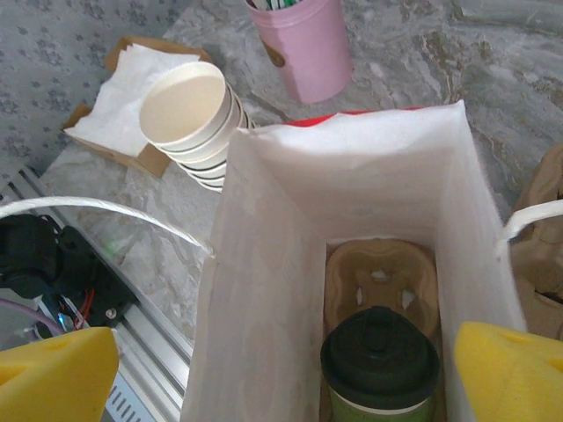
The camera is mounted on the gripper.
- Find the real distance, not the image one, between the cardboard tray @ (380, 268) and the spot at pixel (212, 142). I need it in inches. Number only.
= 8.7
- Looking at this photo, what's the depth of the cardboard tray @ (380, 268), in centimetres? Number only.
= 37.3
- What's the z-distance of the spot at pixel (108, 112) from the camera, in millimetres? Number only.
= 581
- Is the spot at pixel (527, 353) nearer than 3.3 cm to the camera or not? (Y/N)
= N
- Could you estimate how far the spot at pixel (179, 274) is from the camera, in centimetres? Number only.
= 46.7
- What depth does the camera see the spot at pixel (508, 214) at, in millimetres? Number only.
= 367
